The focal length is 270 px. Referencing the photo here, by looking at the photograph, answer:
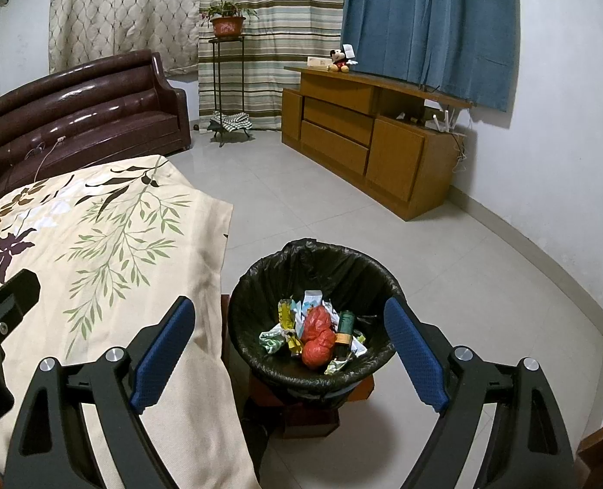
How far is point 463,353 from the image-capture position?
0.07 metres

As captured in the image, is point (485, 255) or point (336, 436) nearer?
point (336, 436)

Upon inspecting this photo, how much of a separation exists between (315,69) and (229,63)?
101.2 centimetres

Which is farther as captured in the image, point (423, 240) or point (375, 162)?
point (375, 162)

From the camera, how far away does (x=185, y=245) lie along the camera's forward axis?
0.27 metres

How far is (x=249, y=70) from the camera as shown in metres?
2.04

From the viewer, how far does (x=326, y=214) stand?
4.622 ft

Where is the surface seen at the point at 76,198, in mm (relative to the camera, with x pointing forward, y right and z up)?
(328, -380, 72)

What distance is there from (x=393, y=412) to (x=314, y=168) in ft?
5.19

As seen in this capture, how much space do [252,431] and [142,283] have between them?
0.47 metres

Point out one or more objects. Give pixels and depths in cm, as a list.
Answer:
- full bin [246,295]: 39.3 cm

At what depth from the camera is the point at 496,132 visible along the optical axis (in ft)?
3.87

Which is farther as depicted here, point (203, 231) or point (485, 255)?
point (485, 255)

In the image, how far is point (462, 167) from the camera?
1455 millimetres

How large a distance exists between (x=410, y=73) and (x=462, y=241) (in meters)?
1.16

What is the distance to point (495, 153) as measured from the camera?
1237 mm

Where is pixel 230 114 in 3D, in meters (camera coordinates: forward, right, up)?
(2.230, -0.658, 1.214)

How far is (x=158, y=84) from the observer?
6.095ft
